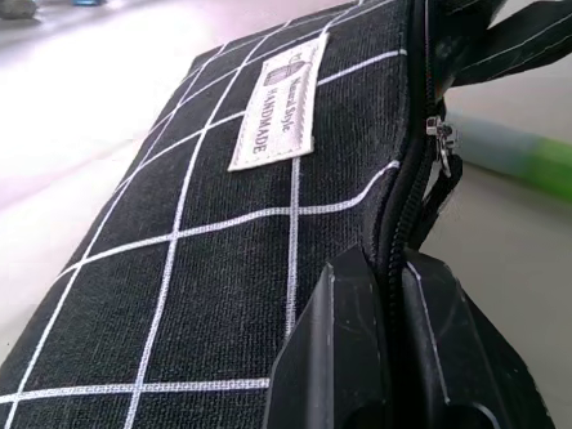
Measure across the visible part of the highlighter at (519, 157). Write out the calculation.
Real span ≈ 2.2 cm
Endpoints: (513, 180), (526, 132)
Span in pixels = √((526 − 513)² + (180 − 132)²) = 50 px
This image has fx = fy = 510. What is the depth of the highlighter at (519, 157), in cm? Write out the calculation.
Distance from the camera = focal length × real span / span in pixels = 510 × 2.2 / 50 = 22.4 cm
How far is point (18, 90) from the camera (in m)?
0.307
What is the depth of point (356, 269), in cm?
8.4
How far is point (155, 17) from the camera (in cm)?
41.7
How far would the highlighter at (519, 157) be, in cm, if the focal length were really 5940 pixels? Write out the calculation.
Distance from the camera = focal length × real span / span in pixels = 5940 × 2.2 / 50 = 261.4 cm
